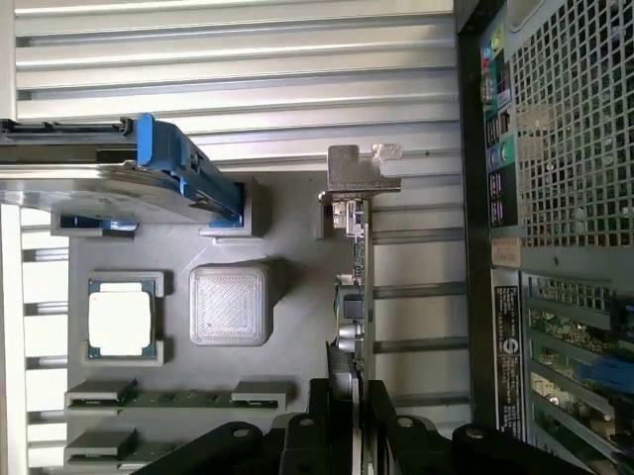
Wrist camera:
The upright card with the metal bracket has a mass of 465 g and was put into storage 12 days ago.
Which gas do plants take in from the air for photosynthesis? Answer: Carbon dioxide
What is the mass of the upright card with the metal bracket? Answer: 465 g
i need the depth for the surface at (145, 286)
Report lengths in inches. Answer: The camera is separated from the surface at (145, 286) by 10.4 inches.
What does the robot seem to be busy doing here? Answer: It seems to be handling a circuit card with a metal bracket while working with computer parts.
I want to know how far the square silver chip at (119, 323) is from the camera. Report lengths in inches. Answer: In this image, the depth of the square silver chip at (119, 323) is roughly 10.2 inches.
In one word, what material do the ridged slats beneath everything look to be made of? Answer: Metal
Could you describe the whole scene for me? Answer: A black gripper reaches in from the bottom over a grey tray of computer parts, including a square silver-topped chip, thin green circuit boards and an upright card with a metal bracket. The tray rests on ridged metal slats, and a part with a blue piece stands at the left. On the right is an open computer case with a perforated metal panel and stickers along its edge.
